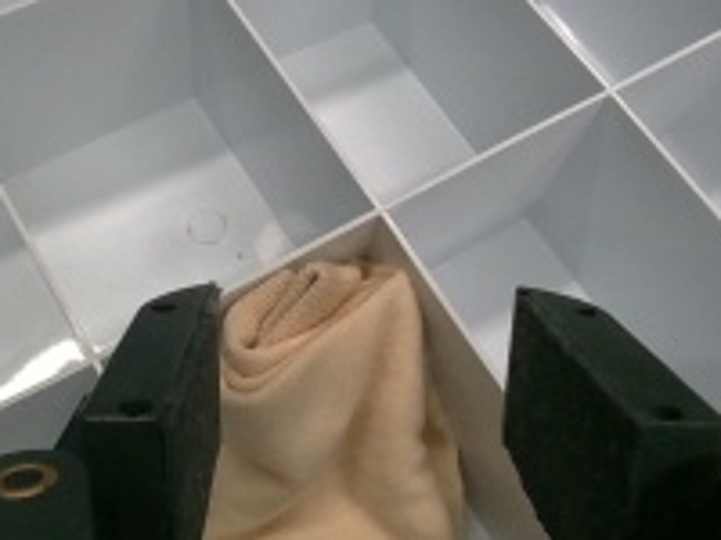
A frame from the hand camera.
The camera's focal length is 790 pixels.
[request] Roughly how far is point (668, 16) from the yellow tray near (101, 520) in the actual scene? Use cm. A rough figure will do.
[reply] This image doesn't seem to have a yellow tray in it.
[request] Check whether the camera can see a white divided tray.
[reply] yep
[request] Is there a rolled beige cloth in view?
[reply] yep
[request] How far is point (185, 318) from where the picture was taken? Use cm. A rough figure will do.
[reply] 9 cm or so.
